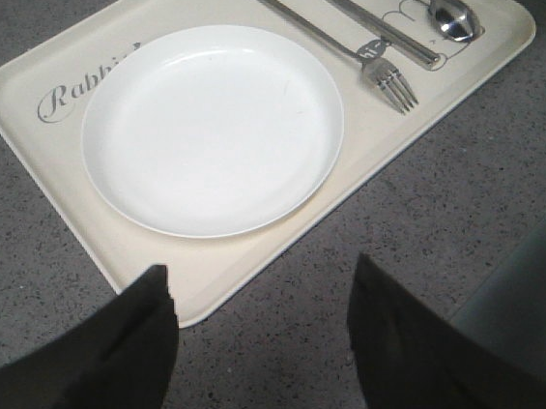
In this image, is the white plate narrower than 10 inches?
1. Yes
2. No
1
How far away does the spoon sit from the point where this was shot?
1. 7 inches
2. 15 inches
2
